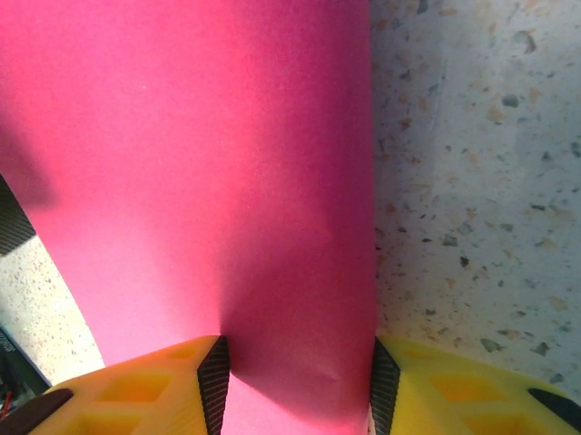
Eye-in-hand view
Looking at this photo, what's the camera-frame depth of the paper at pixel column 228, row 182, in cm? Close to 7.1 cm.
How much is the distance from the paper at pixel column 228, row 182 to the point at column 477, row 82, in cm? I'd say 5.4 cm.
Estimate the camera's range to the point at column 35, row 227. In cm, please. Somewhere near 11.6 cm.
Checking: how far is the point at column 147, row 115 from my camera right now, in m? 0.073 m, roughly.
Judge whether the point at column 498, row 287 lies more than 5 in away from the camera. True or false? false
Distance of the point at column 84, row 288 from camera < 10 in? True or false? true
